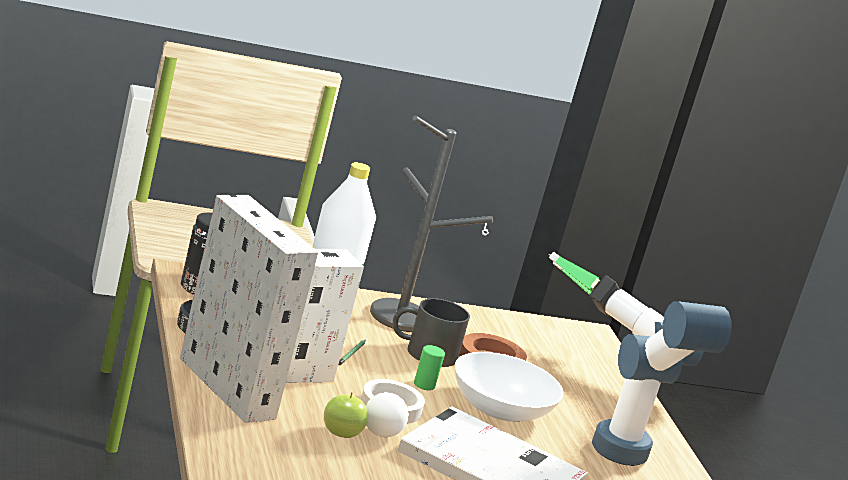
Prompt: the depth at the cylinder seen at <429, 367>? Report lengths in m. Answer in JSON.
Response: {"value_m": 2.77}

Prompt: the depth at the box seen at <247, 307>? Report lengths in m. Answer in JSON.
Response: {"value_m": 2.52}

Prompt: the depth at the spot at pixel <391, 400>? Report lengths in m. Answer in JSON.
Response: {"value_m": 2.58}

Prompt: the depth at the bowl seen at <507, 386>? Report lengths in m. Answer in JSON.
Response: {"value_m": 2.85}

